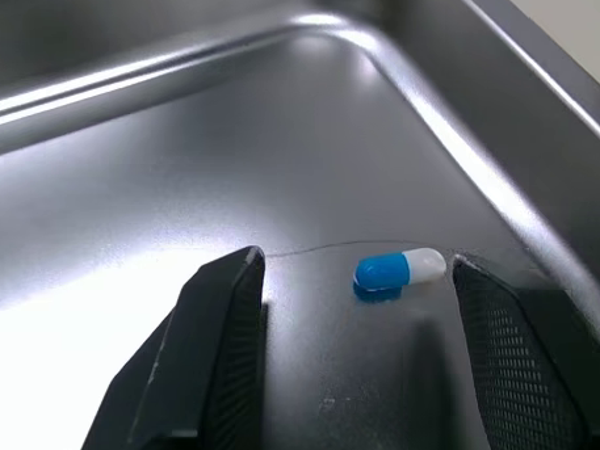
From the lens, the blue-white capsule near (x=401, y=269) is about 0.109 m away.
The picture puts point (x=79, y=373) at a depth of 0.099 m.
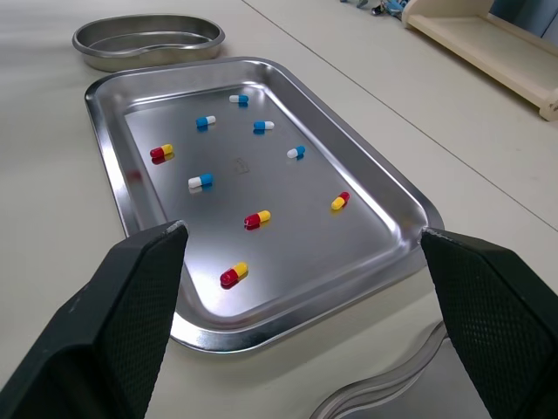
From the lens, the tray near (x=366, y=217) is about 0.270 m away.
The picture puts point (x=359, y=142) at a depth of 0.299 m.
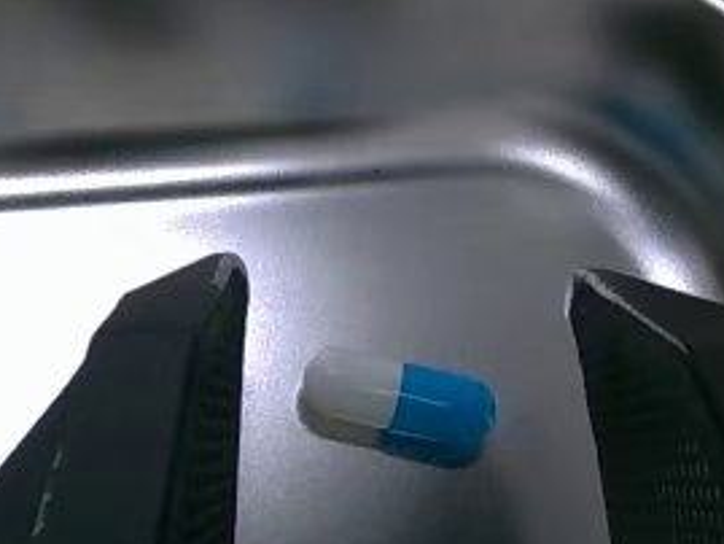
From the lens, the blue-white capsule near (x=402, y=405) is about 0.112 m away.
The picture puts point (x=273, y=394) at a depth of 0.110 m.
